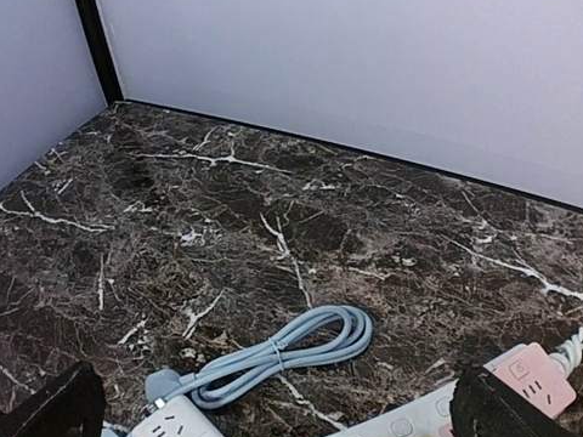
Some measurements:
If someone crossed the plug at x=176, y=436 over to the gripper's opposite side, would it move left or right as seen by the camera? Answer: right
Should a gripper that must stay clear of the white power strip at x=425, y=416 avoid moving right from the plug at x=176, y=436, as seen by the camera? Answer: yes
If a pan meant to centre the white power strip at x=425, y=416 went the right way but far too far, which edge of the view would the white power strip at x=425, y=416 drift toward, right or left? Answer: left
